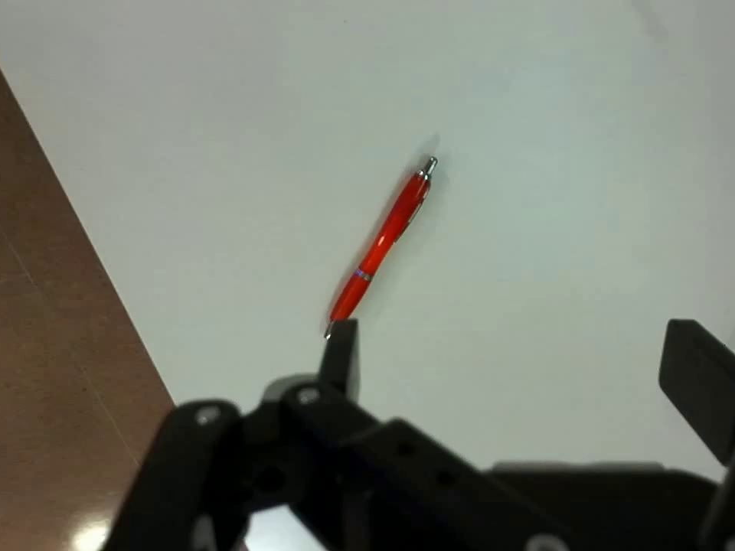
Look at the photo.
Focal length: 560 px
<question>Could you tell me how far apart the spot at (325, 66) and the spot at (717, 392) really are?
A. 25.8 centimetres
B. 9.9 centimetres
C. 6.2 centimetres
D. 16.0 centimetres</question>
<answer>A</answer>
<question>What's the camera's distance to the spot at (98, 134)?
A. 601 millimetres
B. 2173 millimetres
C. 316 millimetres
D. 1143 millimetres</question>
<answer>C</answer>
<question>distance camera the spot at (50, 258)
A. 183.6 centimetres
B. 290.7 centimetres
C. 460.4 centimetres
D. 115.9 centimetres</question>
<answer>D</answer>
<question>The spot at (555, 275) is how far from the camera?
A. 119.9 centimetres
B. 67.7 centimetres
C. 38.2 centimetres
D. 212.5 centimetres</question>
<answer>C</answer>
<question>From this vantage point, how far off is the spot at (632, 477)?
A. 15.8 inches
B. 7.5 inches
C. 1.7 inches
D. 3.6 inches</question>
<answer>D</answer>
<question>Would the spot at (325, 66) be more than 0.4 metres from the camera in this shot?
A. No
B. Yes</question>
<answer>A</answer>
